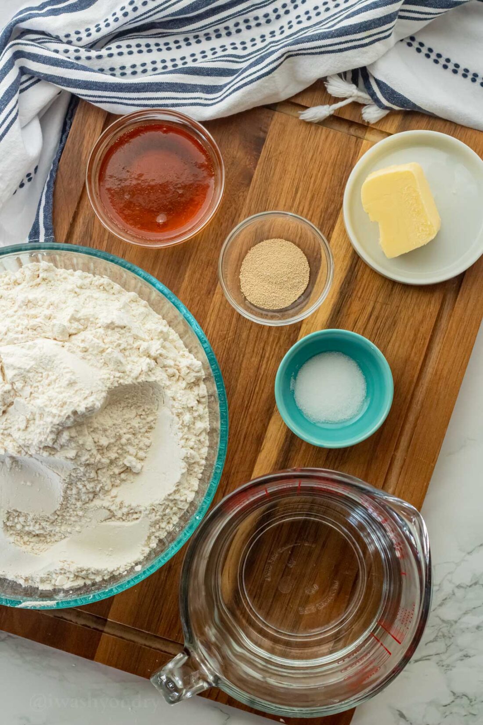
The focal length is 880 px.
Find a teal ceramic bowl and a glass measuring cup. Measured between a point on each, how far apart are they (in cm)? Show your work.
Teal ceramic bowl: at (372, 395), depth ≈ 60.8 cm
Glass measuring cup: at (301, 594), depth ≈ 59.6 cm
Offset in the image plane ≈ 14.4 cm
Depth offset = 60.8 - 59.6 = 1.2 cm
Straight-line distance = sqrt(offset in the image plane^2 + depth offset^2) = sqrt(14.4^2 + 1.2^2) = 14.4 cm
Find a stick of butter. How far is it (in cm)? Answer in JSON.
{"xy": [401, 208], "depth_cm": 59.0}
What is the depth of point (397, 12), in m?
0.588
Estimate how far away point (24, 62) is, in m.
0.613
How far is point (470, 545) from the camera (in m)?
0.662
